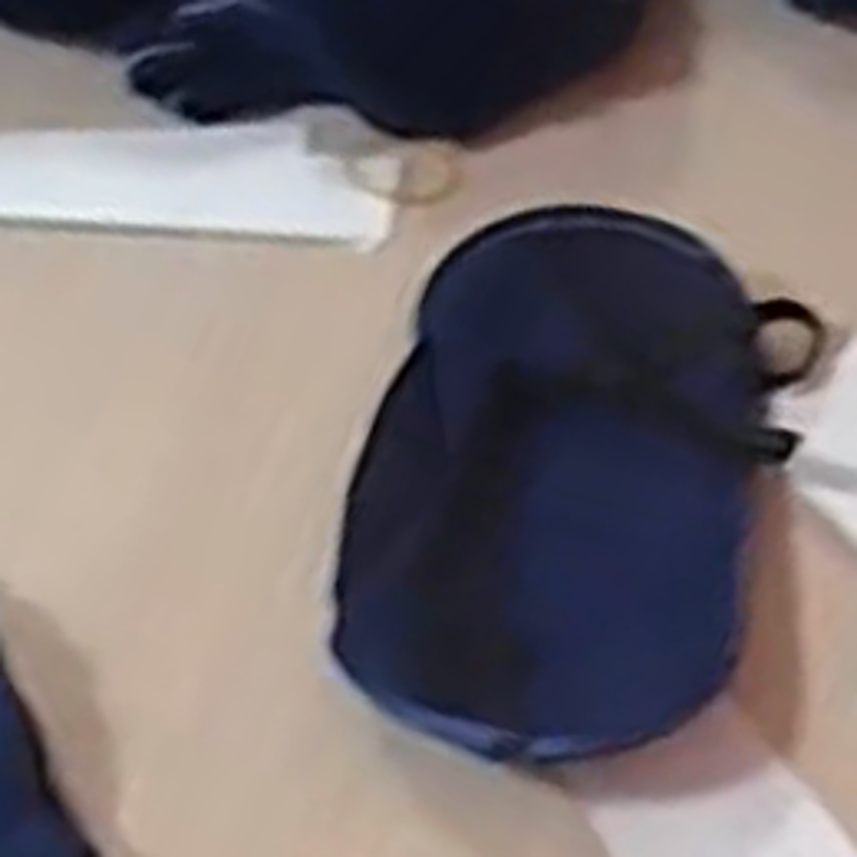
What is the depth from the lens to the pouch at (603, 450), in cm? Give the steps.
Edge pixels: (642, 214), (491, 760)
True size across the view ≈ 13.3 cm
Size in pixels = sqrt((642 - 491)^2 + (760 - 214)^2) = 566 px
Focal length ≈ 2180 px
Distance from the camera = focal length * true size / size in pixels = 2180 * 13.3 / 566 = 51.2 cm
